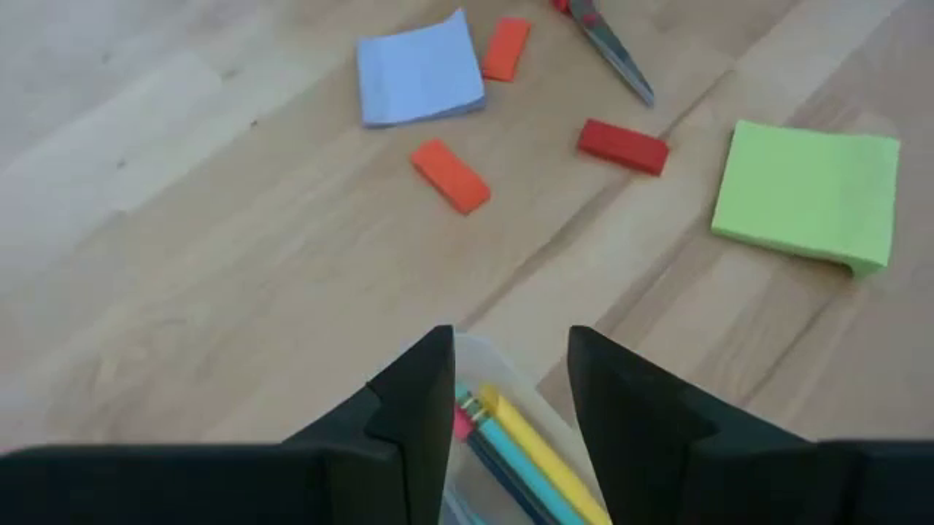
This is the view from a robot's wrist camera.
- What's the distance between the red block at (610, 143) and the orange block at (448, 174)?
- 9.3 cm
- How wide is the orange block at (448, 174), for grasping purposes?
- 2.1 cm
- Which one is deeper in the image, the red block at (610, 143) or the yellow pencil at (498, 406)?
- The red block
